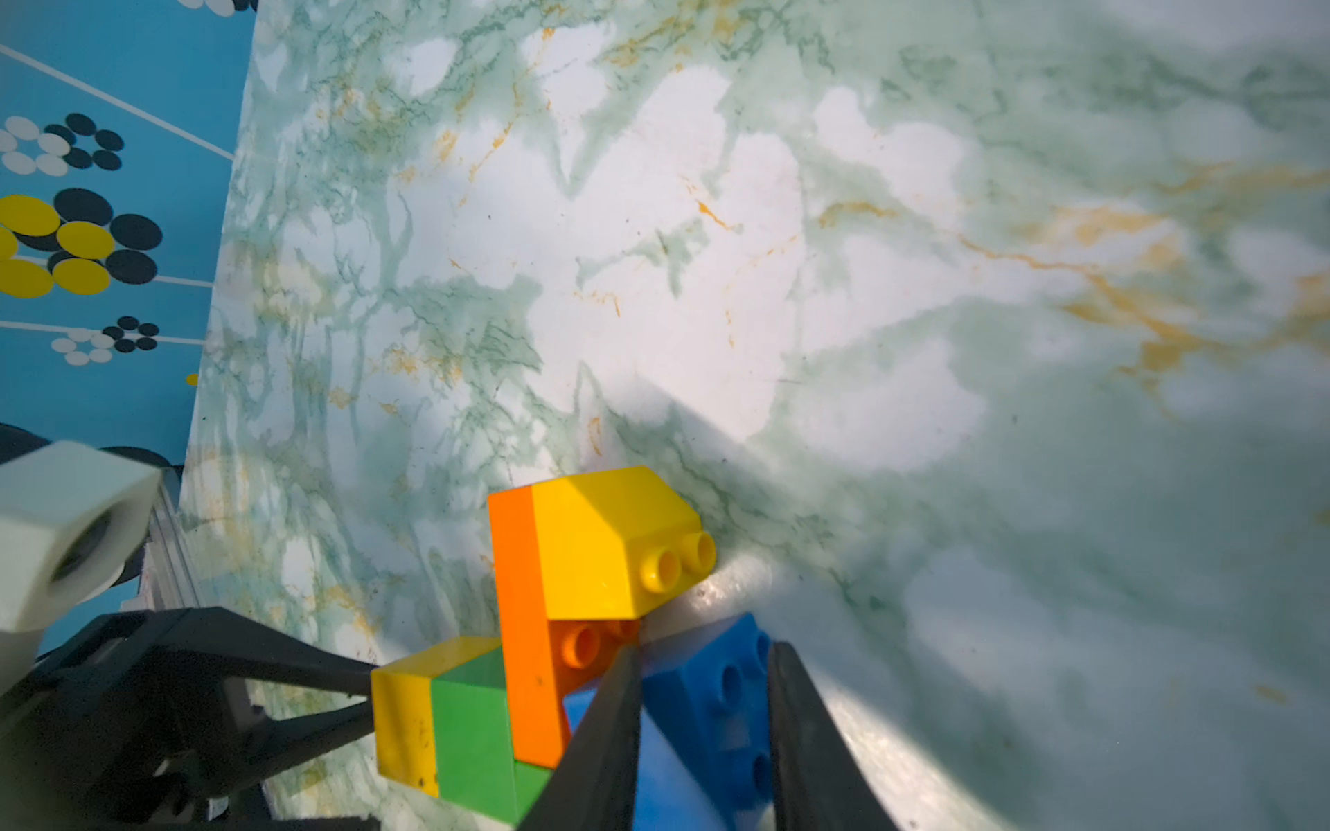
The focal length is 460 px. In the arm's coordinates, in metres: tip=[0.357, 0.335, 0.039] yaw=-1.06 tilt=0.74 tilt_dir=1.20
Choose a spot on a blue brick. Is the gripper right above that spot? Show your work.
Blue brick: pixel (712, 691)
Spot straight below the gripper: (693, 671)
Offset right in the picture ≈ 0.006 m
Offset up in the picture ≈ -0.002 m
Picture right, in the arm's axes = (cos(yaw), sin(yaw)) = (cos(-1.06), sin(-1.06)) = (0.489, -0.872)
Picture up, in the arm's axes = (-sin(yaw), cos(yaw)) = (0.872, 0.489)
Move = offset right × picture right + offset up × picture up = 0.006 × (0.489, -0.872) + (-0.002) × (0.872, 0.489) = (0.001, -0.006) m
Goal = tip + move = (0.357, 0.335) + (0.001, -0.006) = (0.358, 0.329) m
Length of the move = √(0.001² + (-0.006)²) = 0.006 m
Lined up (within 0.02 m)? 0.006 < 0.02, so yes
